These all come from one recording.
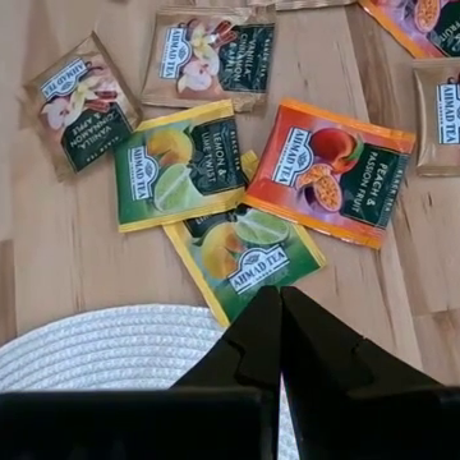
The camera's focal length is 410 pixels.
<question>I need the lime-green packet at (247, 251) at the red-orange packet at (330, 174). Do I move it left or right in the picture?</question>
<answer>right</answer>
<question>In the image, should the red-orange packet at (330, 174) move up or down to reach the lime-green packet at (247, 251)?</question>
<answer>down</answer>
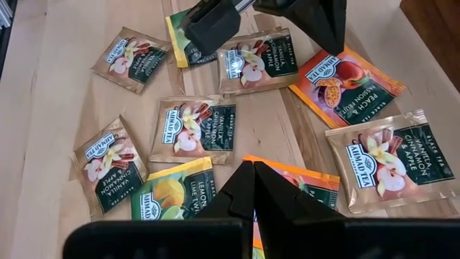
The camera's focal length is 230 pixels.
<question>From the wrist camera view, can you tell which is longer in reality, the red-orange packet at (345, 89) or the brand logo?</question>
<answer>the red-orange packet</answer>
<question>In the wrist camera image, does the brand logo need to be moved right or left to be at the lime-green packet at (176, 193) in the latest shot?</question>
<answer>left</answer>
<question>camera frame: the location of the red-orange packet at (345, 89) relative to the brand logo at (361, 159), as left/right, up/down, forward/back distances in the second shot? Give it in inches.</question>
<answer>0.0in left, then 2.3in up, then 0.9in forward</answer>
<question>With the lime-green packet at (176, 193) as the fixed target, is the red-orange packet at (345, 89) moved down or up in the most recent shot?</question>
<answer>down</answer>
